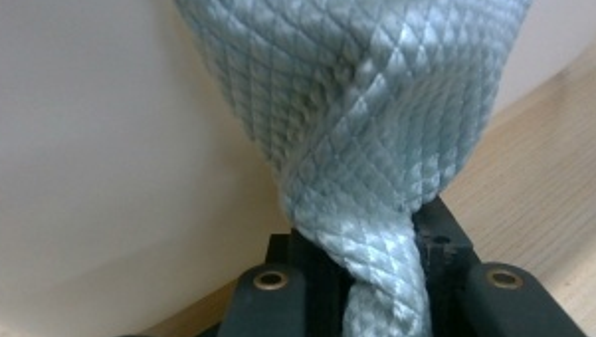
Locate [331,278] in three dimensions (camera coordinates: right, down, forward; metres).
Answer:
(0.006, 0.020, 0.077)

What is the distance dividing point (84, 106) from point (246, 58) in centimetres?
2.4

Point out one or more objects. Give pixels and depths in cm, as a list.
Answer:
- twisted pale blue-grey woven cloth (373, 92): 6.4 cm
- bin wall (56, 121): 6.2 cm

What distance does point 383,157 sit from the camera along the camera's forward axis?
0.073 metres

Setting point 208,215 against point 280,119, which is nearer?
point 280,119

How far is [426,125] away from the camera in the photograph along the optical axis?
7.4 centimetres

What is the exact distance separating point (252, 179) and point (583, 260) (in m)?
0.118

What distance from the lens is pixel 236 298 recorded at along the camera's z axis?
0.220ft

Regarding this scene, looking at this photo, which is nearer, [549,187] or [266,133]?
[266,133]

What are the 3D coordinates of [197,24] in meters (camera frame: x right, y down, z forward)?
(-0.014, -0.020, 0.062)

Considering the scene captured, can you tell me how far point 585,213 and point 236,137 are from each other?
13.5 cm

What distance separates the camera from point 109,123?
66 millimetres

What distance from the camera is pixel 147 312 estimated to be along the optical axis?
11.0cm

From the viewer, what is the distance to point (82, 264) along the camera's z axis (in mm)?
84

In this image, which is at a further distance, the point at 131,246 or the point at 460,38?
the point at 131,246

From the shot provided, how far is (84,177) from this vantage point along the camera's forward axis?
70 mm

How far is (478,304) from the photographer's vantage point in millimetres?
63

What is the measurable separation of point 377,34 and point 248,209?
0.052m
